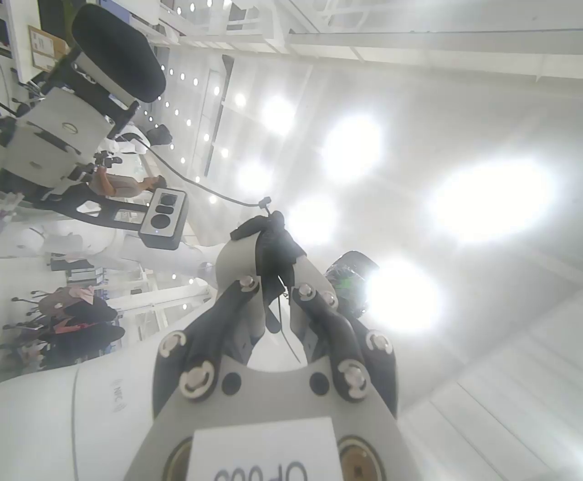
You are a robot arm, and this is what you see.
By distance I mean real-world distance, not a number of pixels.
The Euclidean distance from pixel (460, 468) to pixel (326, 114) measures 5.20m.
The distance separating pixel (253, 309) and pixel (189, 369) is roughly 0.03m.
The camera depth at pixel (189, 369) is 0.06m.
